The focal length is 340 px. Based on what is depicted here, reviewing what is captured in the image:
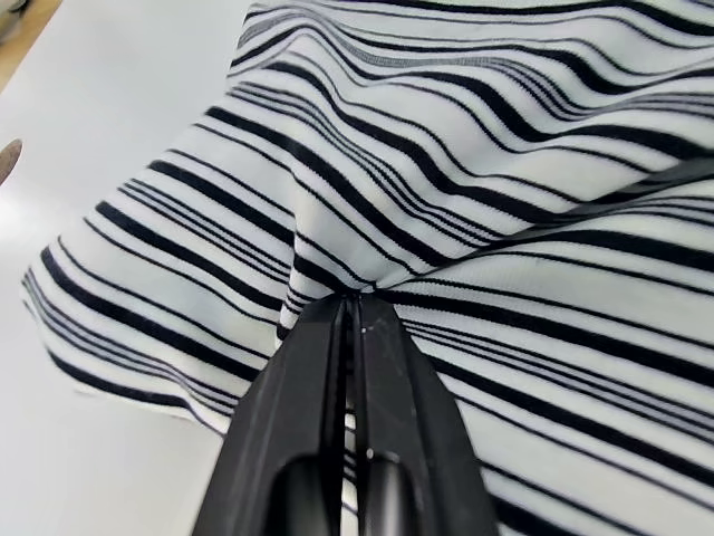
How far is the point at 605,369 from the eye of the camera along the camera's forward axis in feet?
0.249

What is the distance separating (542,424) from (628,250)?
0.145 feet

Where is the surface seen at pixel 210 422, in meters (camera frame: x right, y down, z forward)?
(-0.042, 0.038, 0.095)

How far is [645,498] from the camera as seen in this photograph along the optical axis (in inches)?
2.76

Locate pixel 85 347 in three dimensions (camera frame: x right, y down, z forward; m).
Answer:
(-0.080, 0.017, 0.099)

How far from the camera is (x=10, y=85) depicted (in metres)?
0.301

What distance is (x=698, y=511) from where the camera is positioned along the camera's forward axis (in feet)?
0.221

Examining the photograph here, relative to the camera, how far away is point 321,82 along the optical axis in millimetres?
105

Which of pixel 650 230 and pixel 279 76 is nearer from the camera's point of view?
pixel 650 230

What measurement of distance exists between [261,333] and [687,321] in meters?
0.103

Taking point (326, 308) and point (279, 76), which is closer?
point (326, 308)

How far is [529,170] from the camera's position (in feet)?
0.270

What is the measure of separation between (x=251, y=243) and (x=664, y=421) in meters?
0.109

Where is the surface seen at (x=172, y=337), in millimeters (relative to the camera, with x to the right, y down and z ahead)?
(-52, 14, 94)

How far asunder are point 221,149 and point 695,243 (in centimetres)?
12.6

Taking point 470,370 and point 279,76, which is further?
point 279,76

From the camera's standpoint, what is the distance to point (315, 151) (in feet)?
0.309

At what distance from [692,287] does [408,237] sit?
0.064m

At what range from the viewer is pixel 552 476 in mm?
73

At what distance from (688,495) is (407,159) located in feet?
0.319

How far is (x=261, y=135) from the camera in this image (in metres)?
0.101
